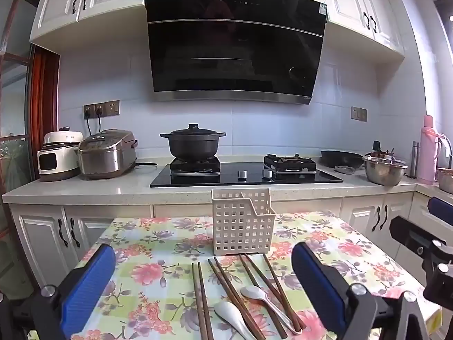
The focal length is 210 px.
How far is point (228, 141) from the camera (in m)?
1.24
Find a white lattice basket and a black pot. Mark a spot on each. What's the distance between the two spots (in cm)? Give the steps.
White lattice basket: at (241, 224), depth ≈ 47.0 cm
Black pot: at (193, 143), depth ≈ 86.7 cm
Offset across the image ≈ 29.1 cm
Depth offset = 86.7 - 47.0 = 39.7 cm
Straight-line distance = √(offset across the image² + depth offset²) = √(29.1² + 39.7²) = 49.2 cm
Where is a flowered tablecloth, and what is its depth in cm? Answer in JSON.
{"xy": [142, 269], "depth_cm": 44.1}
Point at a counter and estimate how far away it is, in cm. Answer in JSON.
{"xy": [84, 190], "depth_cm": 74.1}
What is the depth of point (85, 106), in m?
1.14
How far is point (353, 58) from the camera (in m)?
1.08
